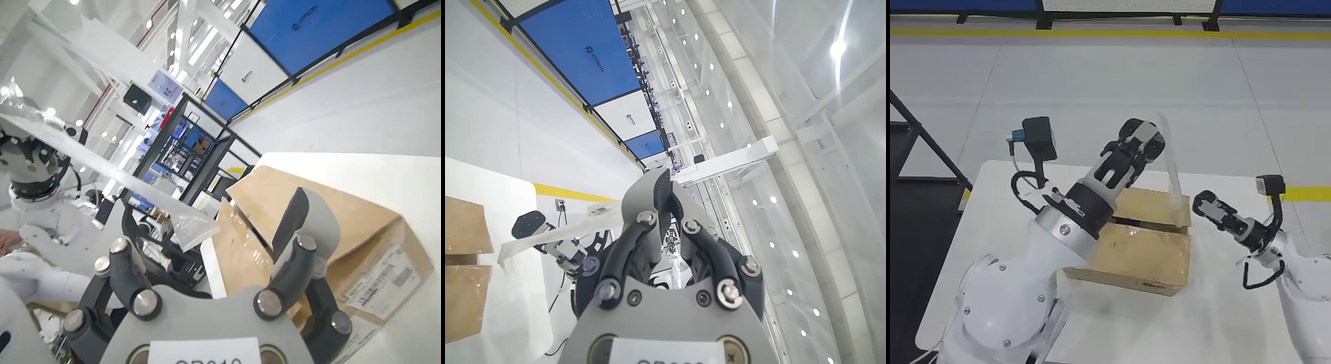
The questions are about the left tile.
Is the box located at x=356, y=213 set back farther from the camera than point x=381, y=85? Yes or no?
no
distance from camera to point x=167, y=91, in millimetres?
3699 mm
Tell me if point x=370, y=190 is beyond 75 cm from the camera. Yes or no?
no
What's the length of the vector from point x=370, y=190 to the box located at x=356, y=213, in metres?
0.222 m
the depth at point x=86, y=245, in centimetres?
34.3 cm
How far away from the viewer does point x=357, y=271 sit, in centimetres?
16.1 cm
